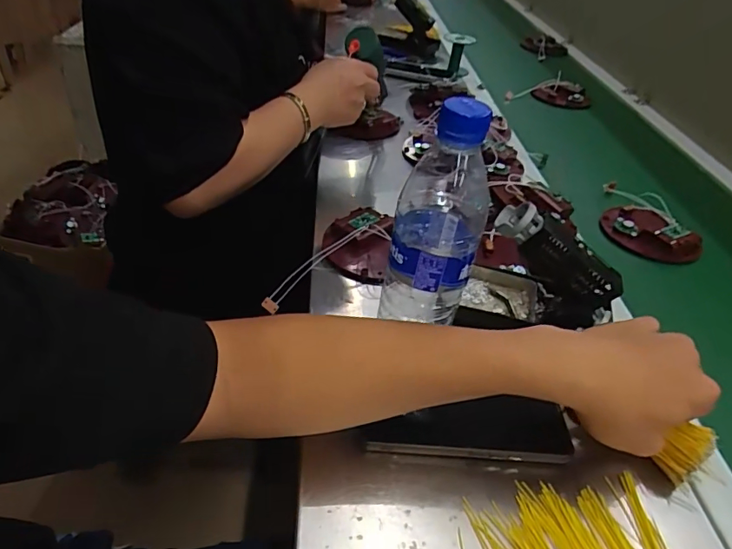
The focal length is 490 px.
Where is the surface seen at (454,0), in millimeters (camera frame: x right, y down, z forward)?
(331, -1048, 1978)

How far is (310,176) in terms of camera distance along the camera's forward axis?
0.67 meters

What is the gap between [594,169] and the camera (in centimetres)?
110.0

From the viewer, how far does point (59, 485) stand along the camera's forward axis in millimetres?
954

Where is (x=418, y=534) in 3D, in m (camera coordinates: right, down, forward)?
(0.034, 0.176, 0.316)

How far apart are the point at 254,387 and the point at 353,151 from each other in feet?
1.89

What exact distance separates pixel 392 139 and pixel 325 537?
0.66 metres

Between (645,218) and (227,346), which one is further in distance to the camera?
(645,218)

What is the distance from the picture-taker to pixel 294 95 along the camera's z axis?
0.59 m

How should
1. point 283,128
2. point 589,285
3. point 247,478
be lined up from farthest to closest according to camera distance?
point 247,478
point 283,128
point 589,285

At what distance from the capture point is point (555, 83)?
105.8 centimetres

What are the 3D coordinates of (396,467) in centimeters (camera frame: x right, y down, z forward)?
(2.1, 14.6, 35.6)

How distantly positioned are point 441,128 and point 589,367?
173 millimetres

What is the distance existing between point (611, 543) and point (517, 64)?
1269 mm

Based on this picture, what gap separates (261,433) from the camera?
1.036 ft

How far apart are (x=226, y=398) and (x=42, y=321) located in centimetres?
11.0

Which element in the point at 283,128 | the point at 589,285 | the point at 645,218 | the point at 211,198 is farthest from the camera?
the point at 645,218

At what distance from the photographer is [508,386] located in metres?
0.32

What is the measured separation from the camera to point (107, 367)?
0.23m

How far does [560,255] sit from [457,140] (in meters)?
0.18

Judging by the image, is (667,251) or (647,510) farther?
(667,251)

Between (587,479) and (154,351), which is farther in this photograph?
(587,479)

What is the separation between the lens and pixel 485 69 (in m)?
1.39
